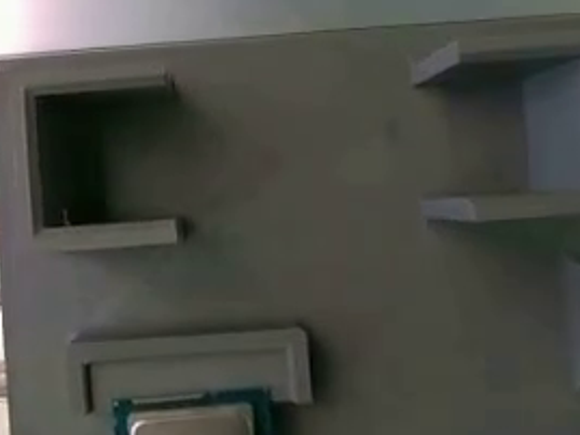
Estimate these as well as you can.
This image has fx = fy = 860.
For this image, determine the depth of point (290, 235). (Unit: cm) -> 21.8 centimetres
Point (121, 283) is how far from the camera (cm)? -> 21.4 centimetres
What's the z-distance of point (117, 259) from the camera (cm)? -> 21.4 centimetres
Checking: how far is point (425, 304) from my camera right now (cm)? -> 22.2 centimetres
